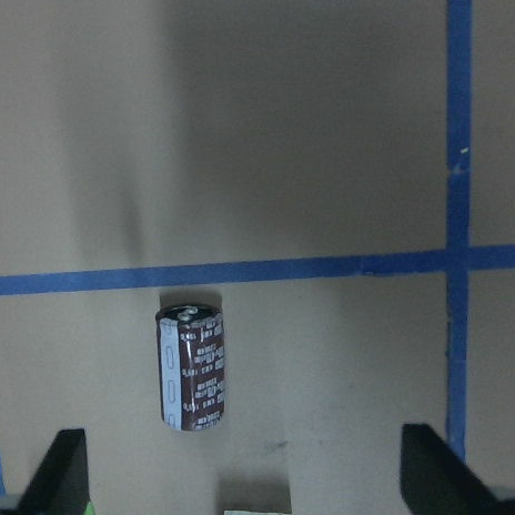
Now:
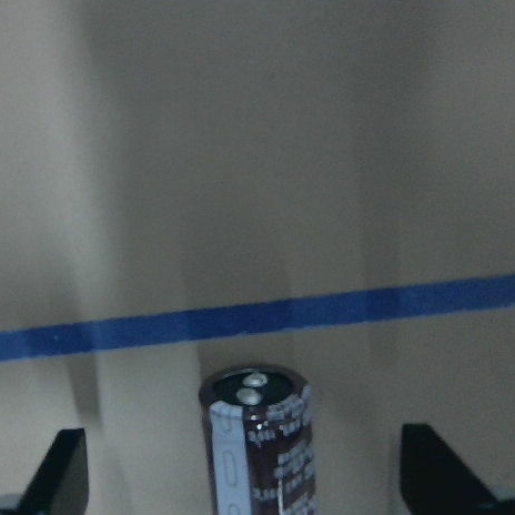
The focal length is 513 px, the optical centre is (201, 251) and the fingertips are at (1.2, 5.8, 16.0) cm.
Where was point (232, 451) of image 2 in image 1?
[171, 346]
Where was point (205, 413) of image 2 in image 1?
[158, 325]
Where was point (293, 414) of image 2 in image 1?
[208, 326]
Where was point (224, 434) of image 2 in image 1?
[167, 336]
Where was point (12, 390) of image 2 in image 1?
[41, 314]
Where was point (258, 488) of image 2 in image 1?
[184, 369]
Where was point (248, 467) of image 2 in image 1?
[179, 356]
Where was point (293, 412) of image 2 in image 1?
[208, 325]
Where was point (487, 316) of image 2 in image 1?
[336, 281]
